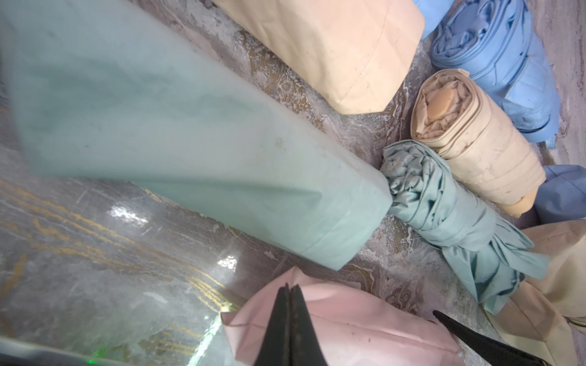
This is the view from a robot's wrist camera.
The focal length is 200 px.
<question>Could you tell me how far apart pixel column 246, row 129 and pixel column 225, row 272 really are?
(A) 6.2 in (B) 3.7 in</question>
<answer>(B) 3.7 in</answer>
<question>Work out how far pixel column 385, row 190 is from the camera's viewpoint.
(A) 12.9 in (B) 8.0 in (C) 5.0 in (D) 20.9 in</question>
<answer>(C) 5.0 in</answer>
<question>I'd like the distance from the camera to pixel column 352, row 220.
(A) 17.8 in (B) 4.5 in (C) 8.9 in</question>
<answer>(B) 4.5 in</answer>
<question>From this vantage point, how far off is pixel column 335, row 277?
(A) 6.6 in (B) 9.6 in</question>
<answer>(A) 6.6 in</answer>
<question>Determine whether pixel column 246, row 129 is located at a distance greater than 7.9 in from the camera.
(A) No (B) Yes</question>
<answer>(A) No</answer>
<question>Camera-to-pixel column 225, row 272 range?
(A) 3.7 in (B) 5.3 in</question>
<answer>(B) 5.3 in</answer>
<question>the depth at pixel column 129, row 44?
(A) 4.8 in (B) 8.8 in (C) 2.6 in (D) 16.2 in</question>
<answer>(C) 2.6 in</answer>
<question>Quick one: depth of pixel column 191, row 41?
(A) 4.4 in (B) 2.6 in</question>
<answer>(A) 4.4 in</answer>
